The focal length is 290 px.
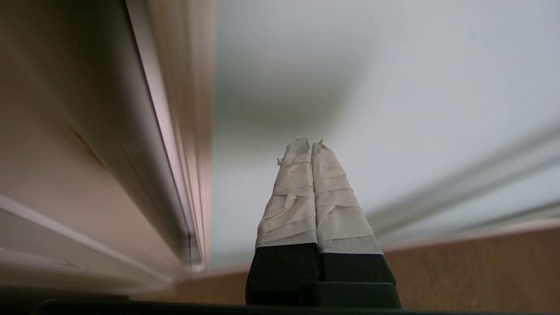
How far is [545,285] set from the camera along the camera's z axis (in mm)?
953

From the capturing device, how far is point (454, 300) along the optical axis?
0.874 m

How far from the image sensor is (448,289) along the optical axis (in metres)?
0.877

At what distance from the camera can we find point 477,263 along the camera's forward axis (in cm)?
92.8

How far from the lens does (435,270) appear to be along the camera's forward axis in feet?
2.944

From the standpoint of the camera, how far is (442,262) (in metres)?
0.907

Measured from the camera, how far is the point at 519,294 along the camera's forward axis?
0.930 m
